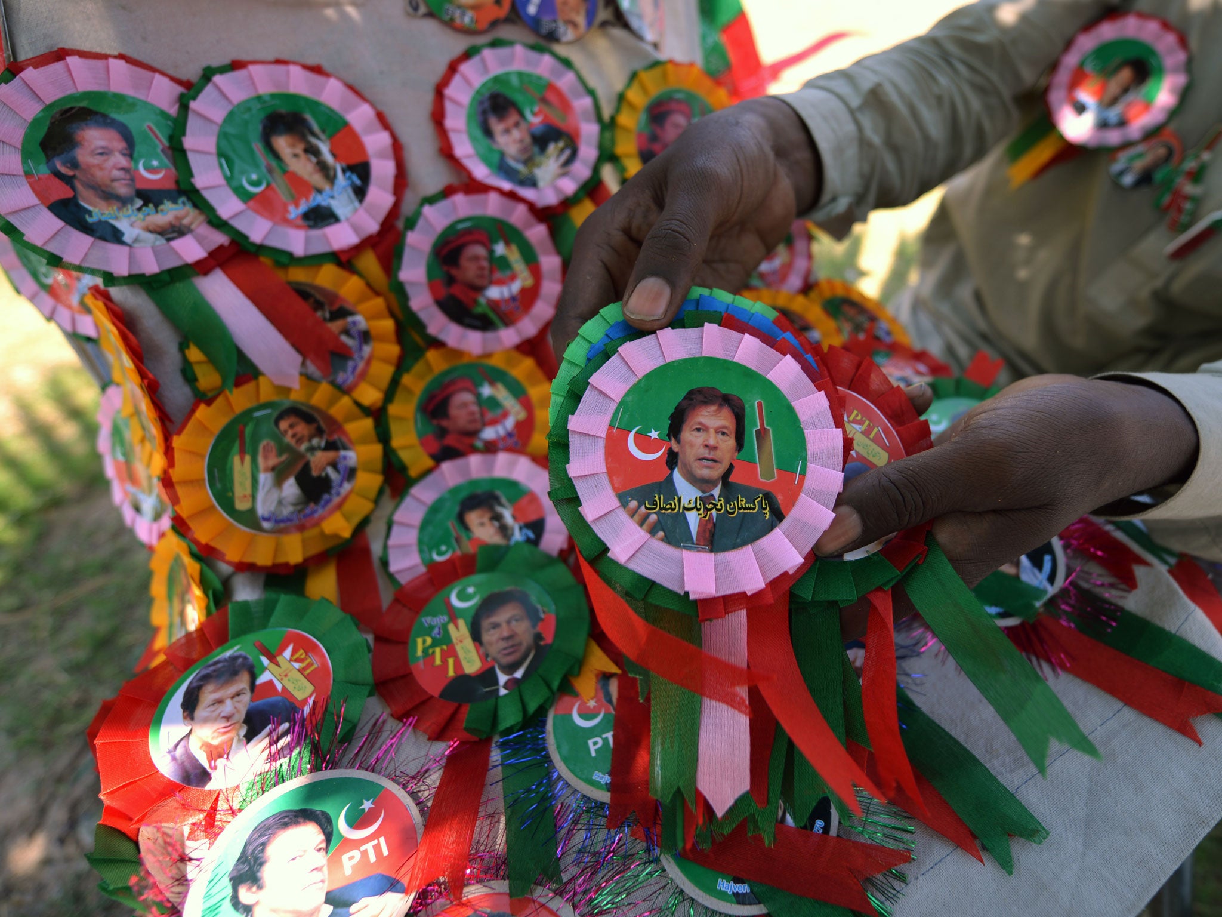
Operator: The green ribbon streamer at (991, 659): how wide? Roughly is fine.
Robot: About 20 millimetres
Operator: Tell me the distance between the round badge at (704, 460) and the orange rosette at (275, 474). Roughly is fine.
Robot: About 235 millimetres
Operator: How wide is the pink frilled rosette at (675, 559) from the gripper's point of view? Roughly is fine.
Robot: About 101 millimetres
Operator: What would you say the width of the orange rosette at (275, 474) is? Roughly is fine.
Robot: About 97 millimetres
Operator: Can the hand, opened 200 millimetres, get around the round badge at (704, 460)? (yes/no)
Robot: Yes
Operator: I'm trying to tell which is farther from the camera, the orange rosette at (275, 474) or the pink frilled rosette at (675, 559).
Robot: The orange rosette
